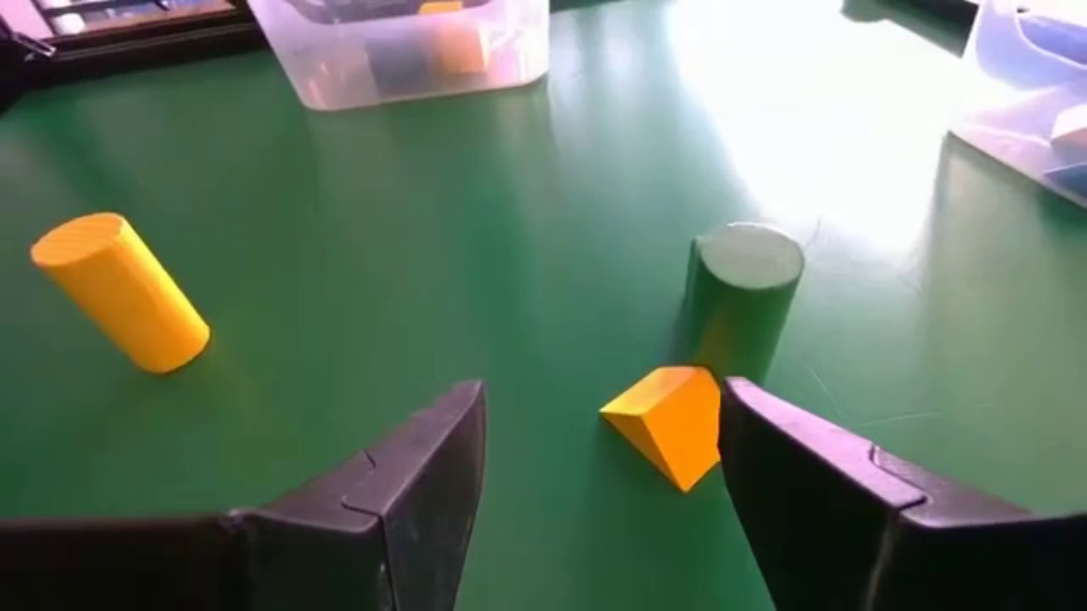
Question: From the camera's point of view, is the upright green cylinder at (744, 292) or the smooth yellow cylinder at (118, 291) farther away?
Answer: The smooth yellow cylinder

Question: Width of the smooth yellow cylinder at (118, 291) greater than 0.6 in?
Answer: Yes

